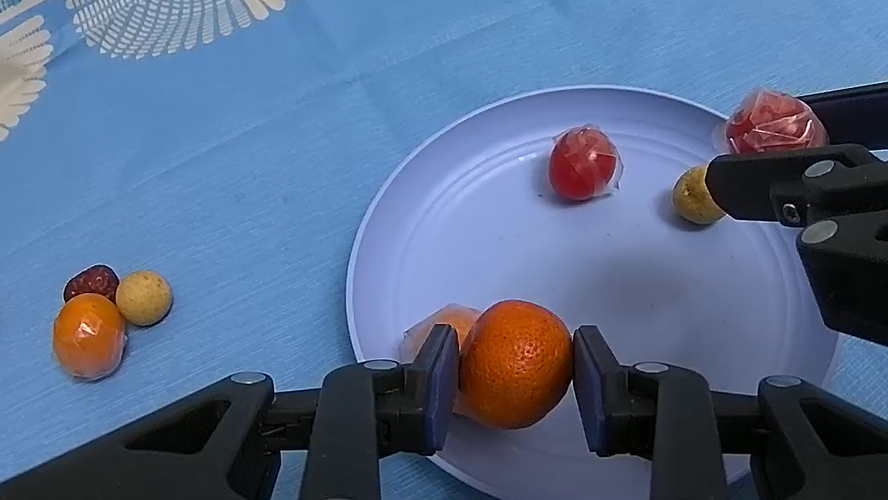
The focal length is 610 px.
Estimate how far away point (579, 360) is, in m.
0.138
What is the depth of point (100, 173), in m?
0.317
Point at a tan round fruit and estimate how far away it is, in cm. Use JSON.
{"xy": [145, 296], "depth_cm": 24.0}
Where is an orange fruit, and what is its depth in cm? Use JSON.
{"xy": [516, 359], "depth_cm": 14.7}
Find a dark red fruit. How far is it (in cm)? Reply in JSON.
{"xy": [99, 278], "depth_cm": 24.8}
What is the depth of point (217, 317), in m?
0.255
